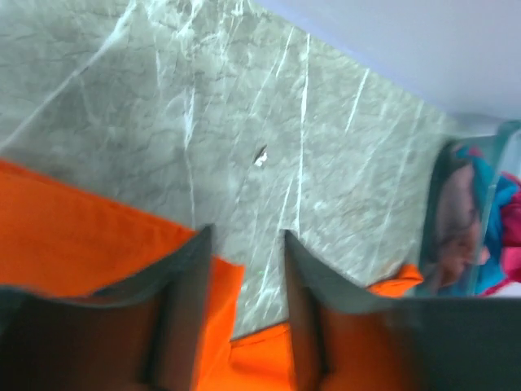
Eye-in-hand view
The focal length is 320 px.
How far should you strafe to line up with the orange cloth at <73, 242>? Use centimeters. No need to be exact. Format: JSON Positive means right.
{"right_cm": -7}
